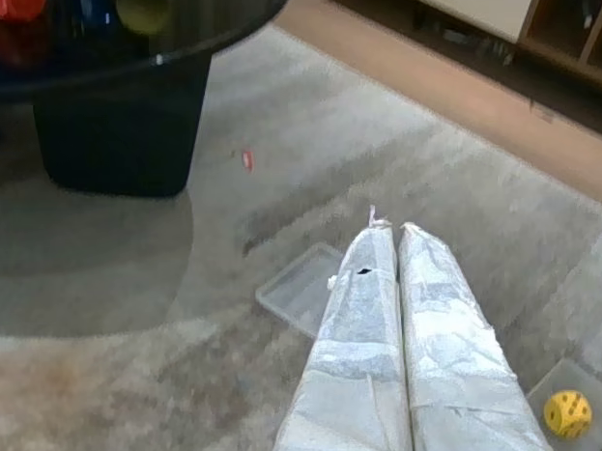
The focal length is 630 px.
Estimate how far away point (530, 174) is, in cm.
144.9
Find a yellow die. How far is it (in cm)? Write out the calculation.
Location: (568, 408)
Edge pixels: (551, 396), (585, 431)
Apparent size = sqrt((585 - 551)^2 + (431 - 396)^2) = 49 px
Physical size ≈ 6.8 cm
Depth = focal length * physical size / apparent size = 630 * 6.8 / 49 = 87.4 cm
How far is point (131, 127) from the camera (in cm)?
103.9
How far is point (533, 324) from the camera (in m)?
1.085
